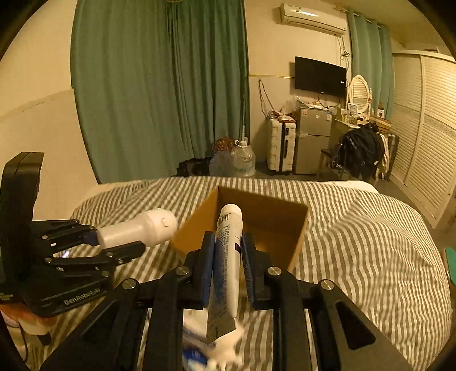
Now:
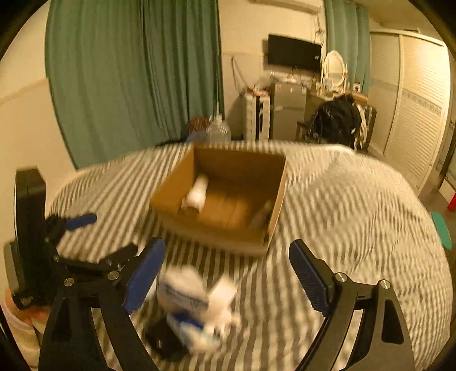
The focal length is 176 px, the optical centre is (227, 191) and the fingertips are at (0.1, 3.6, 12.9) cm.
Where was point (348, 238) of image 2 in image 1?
[356, 291]
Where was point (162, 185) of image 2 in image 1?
[185, 226]
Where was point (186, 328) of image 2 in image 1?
[192, 364]
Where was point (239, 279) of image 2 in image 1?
[248, 321]
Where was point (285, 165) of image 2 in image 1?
[307, 214]
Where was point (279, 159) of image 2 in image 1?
[302, 208]
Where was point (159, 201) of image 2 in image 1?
[179, 242]
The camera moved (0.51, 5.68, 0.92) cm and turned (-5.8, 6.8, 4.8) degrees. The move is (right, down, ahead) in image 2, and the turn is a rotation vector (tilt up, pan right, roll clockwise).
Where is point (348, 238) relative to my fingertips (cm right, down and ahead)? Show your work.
In image 1: (356, 291)
Lens distortion: too large to triangulate
Depth by eye ≈ 25.1 cm
Right of the camera ≈ 21.5 cm
Down from the camera ≈ 8.4 cm
From the fingertips = (right, down, depth) - fingertips = (21.5, 8.4, 25.1) - (0.1, 3.6, 12.9) = (21.4, 4.8, 12.2) cm
Between the fingers? no
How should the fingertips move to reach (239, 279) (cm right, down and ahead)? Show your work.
In image 1: (248, 321)
Lens distortion: too large to triangulate
Depth by eye ≈ 28.3 cm
Right of the camera ≈ 2.2 cm
Down from the camera ≈ 15.5 cm
From the fingertips = (right, down, depth) - fingertips = (2.2, 15.5, 28.3) - (0.1, 3.6, 12.9) = (2.1, 11.9, 15.4) cm
Between the fingers? no
